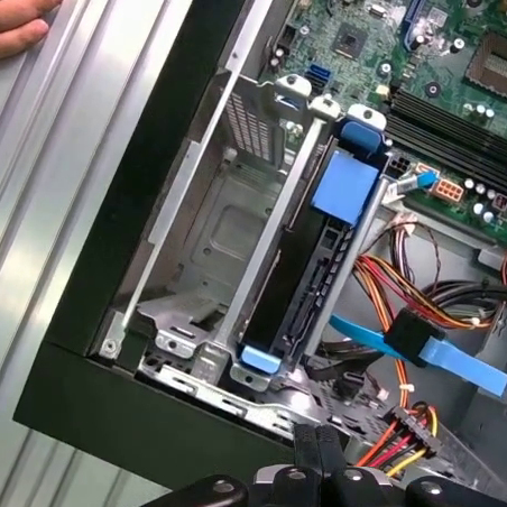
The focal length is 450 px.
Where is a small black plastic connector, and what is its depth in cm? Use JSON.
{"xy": [411, 331], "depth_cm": 14.4}
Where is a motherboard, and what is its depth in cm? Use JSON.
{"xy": [448, 67], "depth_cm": 33.2}
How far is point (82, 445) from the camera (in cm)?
17.7
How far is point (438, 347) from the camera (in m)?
0.14
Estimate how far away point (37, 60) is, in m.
0.34
